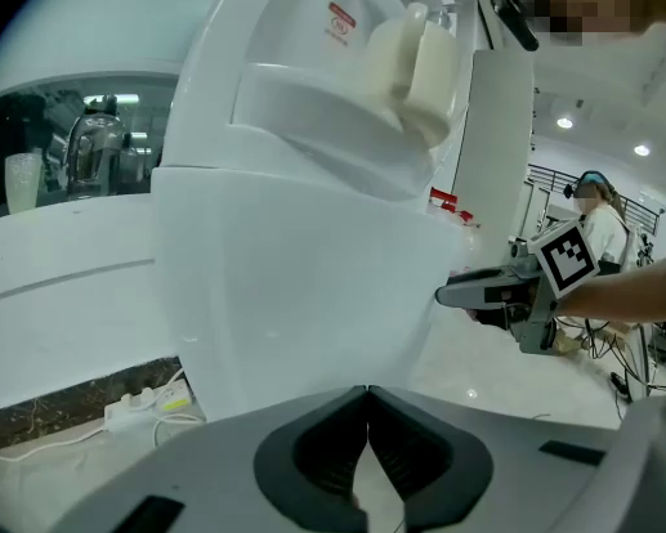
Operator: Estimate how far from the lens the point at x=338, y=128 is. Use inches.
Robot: 4.2
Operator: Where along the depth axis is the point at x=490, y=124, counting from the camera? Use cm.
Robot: 86.1
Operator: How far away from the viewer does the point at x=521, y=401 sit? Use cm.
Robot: 34.8
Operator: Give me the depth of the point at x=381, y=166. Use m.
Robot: 0.145
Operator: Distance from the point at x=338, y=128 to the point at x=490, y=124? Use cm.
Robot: 148.2
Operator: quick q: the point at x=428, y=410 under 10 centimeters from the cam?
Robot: yes
